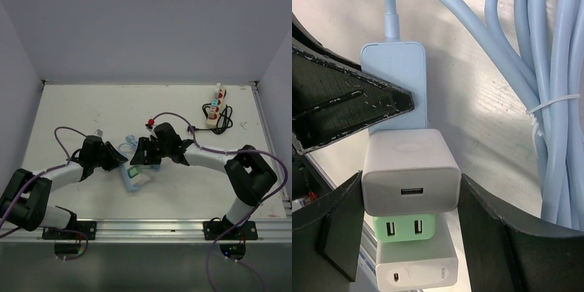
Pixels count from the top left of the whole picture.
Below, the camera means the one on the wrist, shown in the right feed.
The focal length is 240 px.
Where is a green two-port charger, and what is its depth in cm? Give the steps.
Position in the image: (404, 230)
Opposite edges: (374, 230), (434, 226)
Apparent size = √((434 - 374)² + (230 - 226)²) = 60 px
True size ≈ 3.7 cm
Distance = focal length × true size / apparent size = 240 × 3.7 / 60 = 14.8 cm
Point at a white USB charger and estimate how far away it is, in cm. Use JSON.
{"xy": [410, 176], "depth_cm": 12.7}
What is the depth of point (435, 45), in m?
0.193
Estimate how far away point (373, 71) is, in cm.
15.6
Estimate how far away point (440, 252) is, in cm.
15.1
